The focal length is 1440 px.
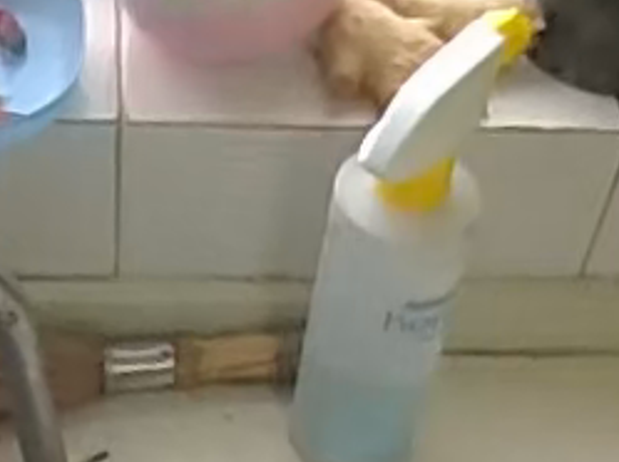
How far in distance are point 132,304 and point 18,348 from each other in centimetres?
21.4

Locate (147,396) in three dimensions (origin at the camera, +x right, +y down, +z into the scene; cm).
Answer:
(-8.5, 8.7, 75.1)

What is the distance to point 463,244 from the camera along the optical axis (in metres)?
0.634

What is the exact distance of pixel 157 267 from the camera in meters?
0.759

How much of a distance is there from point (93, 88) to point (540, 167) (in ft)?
0.798

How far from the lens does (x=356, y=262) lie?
63.3 cm

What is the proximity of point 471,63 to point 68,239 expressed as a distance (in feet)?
0.799

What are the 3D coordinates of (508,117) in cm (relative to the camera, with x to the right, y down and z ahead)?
(10.0, -5.7, 73.6)

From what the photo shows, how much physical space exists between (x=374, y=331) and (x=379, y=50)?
5.76 inches

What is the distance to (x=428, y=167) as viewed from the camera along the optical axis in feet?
1.973

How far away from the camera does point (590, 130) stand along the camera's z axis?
29.37 inches

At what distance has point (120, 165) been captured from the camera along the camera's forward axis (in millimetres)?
710

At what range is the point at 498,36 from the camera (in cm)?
60.6

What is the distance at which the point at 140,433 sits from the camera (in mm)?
738

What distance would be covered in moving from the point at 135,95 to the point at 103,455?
181 mm

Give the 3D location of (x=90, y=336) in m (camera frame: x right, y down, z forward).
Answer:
(-0.113, 0.054, 0.735)

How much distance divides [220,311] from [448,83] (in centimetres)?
22.2

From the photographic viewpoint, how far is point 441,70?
59.4cm
